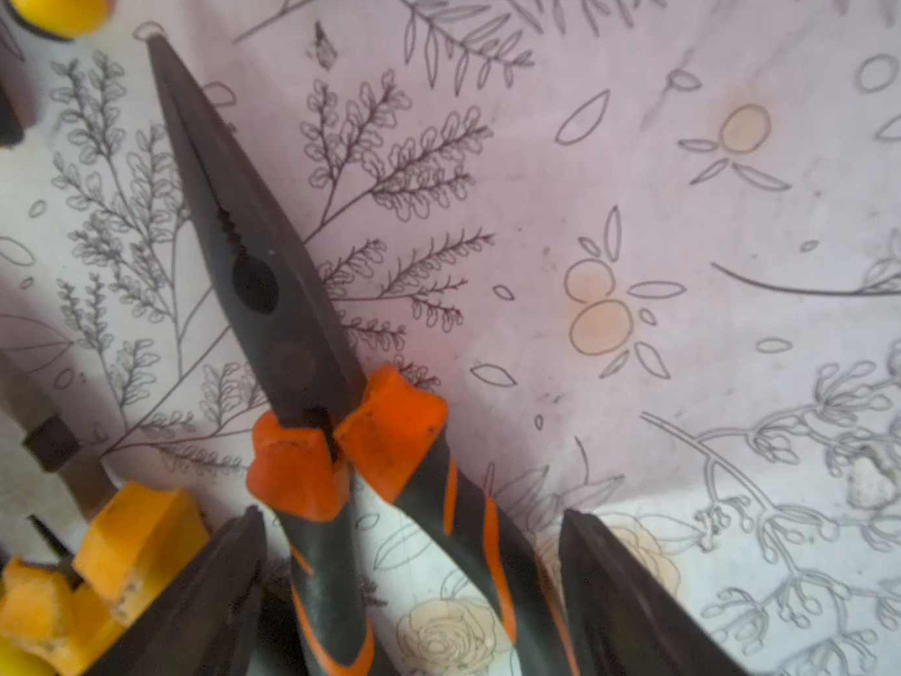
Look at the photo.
Prompt: What's the lateral misalignment of the orange long-nose pliers near (x=263, y=292) relative to the jaws, in millimeters? Answer in a sentence.
Response: The arm's lateral step to align the jaws with the orange long-nose pliers near (x=263, y=292) is 27 millimeters left.

